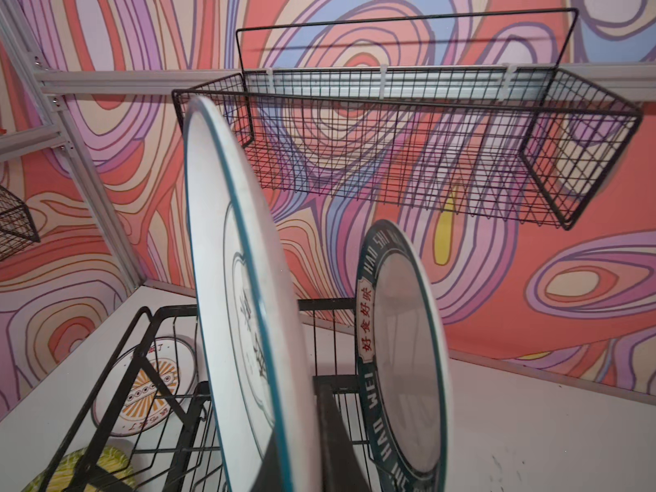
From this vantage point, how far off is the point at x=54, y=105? Approximately 48.5 centimeters
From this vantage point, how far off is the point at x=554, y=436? Approximately 46.2 centimeters
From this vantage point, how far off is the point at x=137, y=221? Approximately 63.3 centimeters
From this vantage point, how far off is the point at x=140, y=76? Approximately 42.4 centimeters
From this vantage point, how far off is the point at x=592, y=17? Approximately 31.8 centimeters
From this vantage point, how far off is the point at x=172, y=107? Approximately 46.8 centimeters
